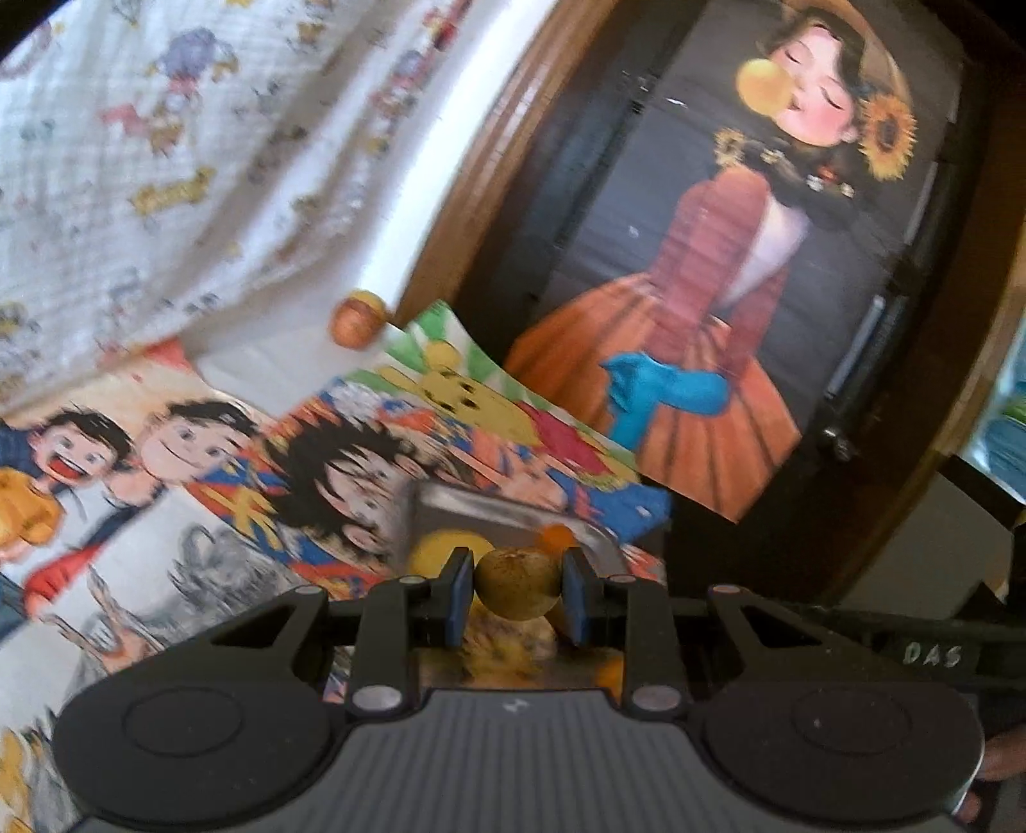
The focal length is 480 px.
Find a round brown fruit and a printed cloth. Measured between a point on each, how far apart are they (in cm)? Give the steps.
Round brown fruit: pixel (518, 585), depth ≈ 14.4 cm
Printed cloth: pixel (190, 151), depth ≈ 20.9 cm
Gap in the image plane ≈ 31.6 cm
Depth gap = 20.9 - 14.4 = 6.5 cm
Distance = sqrt(gap in the image plane^2 + depth gap^2) = sqrt(31.6^2 + 6.5^2) = 32.3 cm
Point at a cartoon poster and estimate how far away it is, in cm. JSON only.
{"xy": [753, 215], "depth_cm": 72.9}
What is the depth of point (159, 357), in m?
0.32
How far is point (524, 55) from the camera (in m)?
0.50
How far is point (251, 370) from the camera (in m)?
0.41
